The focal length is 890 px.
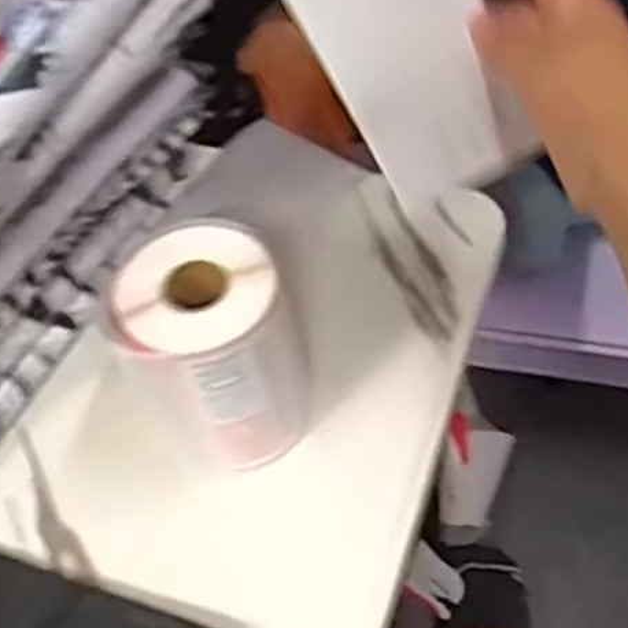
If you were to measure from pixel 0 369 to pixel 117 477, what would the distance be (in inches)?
3.13

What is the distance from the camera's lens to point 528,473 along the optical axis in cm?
93.9

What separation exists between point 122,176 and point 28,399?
4.93 inches

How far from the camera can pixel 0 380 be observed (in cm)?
46.2

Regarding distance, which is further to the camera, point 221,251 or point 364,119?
point 221,251

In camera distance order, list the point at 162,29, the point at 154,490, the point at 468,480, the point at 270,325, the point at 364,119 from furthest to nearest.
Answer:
the point at 468,480 > the point at 154,490 > the point at 162,29 > the point at 270,325 > the point at 364,119

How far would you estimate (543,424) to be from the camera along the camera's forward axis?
96.2cm

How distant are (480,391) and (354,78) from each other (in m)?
0.70

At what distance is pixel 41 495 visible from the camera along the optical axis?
447 millimetres

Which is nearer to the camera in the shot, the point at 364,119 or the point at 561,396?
the point at 364,119

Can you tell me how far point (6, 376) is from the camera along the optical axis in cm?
46.4

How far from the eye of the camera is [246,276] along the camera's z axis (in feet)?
1.24

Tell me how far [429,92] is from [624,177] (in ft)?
0.28

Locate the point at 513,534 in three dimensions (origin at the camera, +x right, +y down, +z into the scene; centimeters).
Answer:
(20.9, 23.1, 91.1)

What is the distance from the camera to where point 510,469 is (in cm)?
94.8

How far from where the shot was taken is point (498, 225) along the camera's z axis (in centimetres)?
50.2

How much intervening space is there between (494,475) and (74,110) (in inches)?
26.09

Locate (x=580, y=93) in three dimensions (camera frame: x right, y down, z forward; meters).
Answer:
(0.106, -0.088, 0.352)

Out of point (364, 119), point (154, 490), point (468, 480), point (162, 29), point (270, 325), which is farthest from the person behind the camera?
point (468, 480)

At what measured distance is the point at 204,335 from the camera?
1.203ft

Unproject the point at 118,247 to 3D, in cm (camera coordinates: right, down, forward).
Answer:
(-10.3, -3.5, 49.4)

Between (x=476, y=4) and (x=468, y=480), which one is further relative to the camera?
(x=468, y=480)
